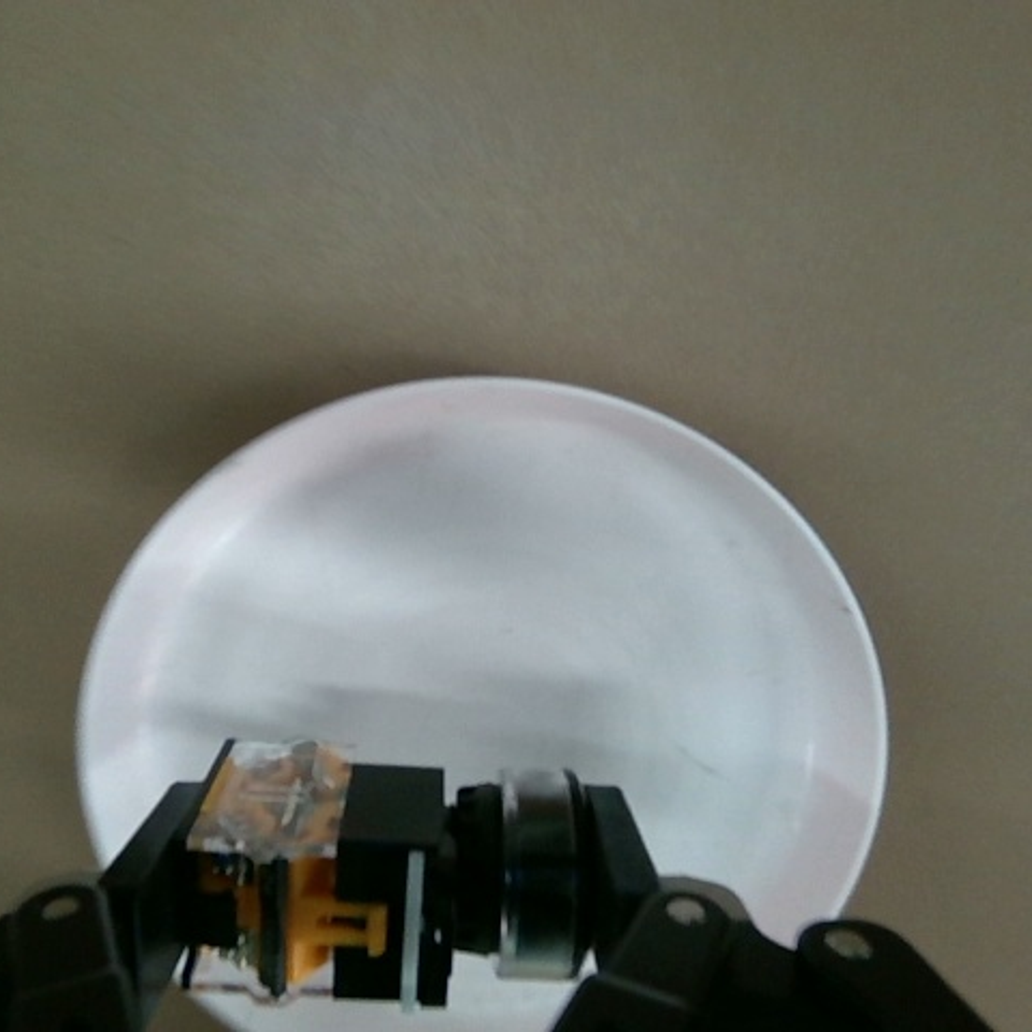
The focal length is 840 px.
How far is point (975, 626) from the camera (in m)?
0.20
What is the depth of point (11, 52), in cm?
17.4
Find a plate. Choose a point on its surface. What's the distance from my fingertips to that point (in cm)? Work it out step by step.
Where the fingertips would meet: at (402, 822), depth ≈ 16.4 cm
Plate: at (474, 575), depth ≈ 19.7 cm
Forward = object depth - fingertip depth = 19.7 - 16.4 = 3.3 cm
Right of the fingertips ≈ 1.5 cm
Down from the fingertips ≈ -4.7 cm
Total distance = √(forward² + right² + down²) = √(3.3² + 1.5² + (-4.7)²) = 5.9 cm
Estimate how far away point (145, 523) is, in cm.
19.7
